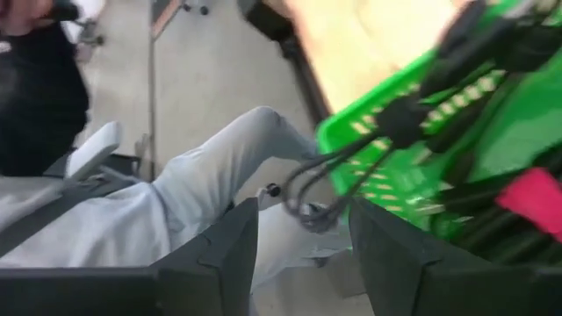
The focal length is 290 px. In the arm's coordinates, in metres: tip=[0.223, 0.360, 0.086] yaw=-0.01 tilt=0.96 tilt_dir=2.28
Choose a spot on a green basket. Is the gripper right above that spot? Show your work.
Green basket: at (492, 132)
Going straight down, the gripper lands at: (397, 223)
Error right in the image ≈ 0.055 m
Error up in the image ≈ 0.047 m
Image right, in the arm's axes = (cos(yaw), sin(yaw)) = (cos(-0.01), sin(-0.01)) = (1.000, -0.010)
Image up, in the arm's axes = (-sin(yaw), cos(yaw)) = (0.010, 1.000)
Move = error right * image right + error up * image up = 0.055 * (1.000, -0.010) + 0.047 * (0.010, 1.000) = (0.055, 0.046) m
Goal = tip + move = (0.223, 0.360) + (0.055, 0.046) = (0.278, 0.406) m
Length of the move = sqrt(0.055^2 + 0.046^2) = 0.072 m
Lined up (within 0.02 m)? 0.072 >= 0.02, so no
